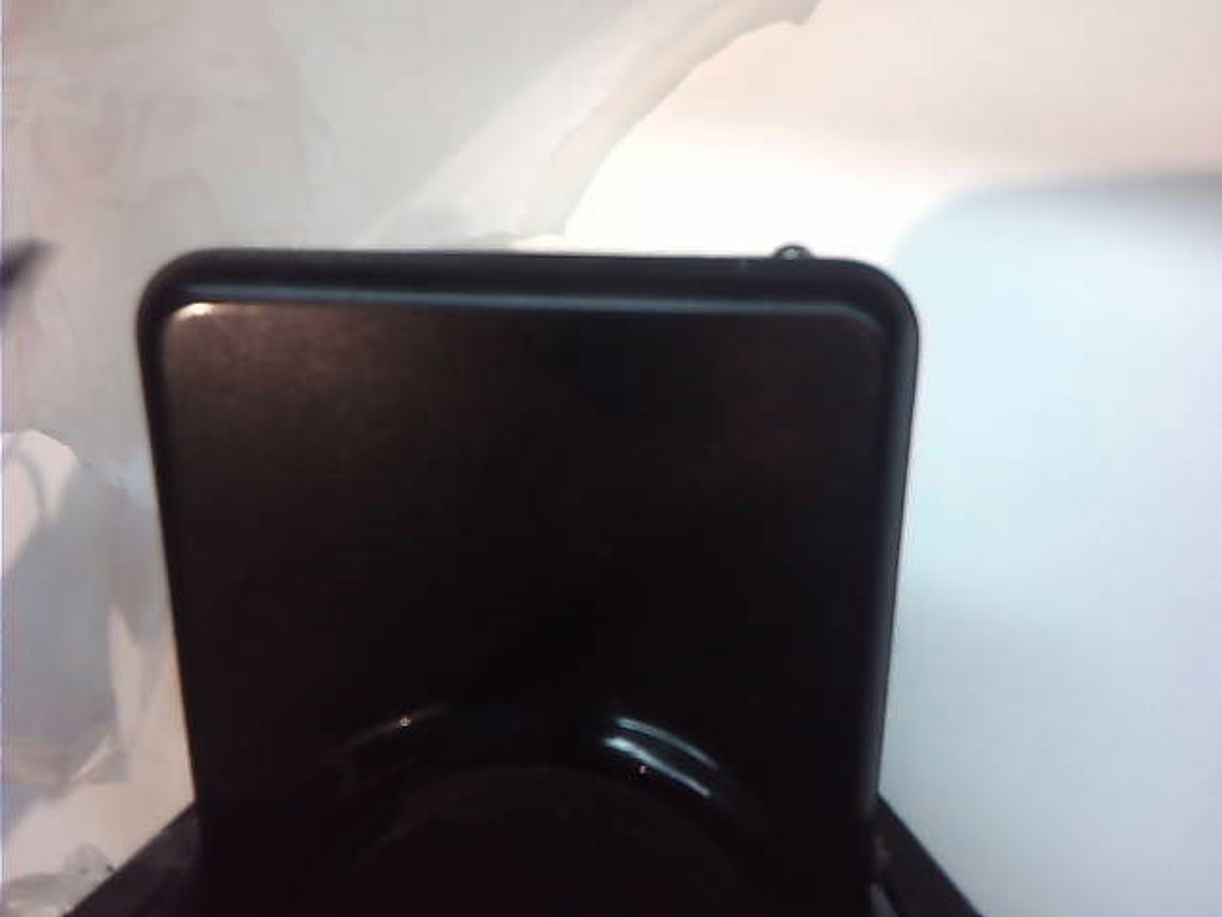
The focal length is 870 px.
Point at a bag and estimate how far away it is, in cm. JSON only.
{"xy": [289, 134], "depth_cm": 21.3}
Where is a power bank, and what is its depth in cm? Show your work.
Location: (526, 554)
Opposite edges: (170, 583), (894, 583)
Span in the image = 894 - 170 = 724 px
True span ≈ 6.5 cm
Distance = focal length · true span / span in the image = 870 · 6.5 / 724 = 7.8 cm
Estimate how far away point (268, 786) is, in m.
0.083
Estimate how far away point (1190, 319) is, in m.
0.134
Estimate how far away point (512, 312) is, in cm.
7.3
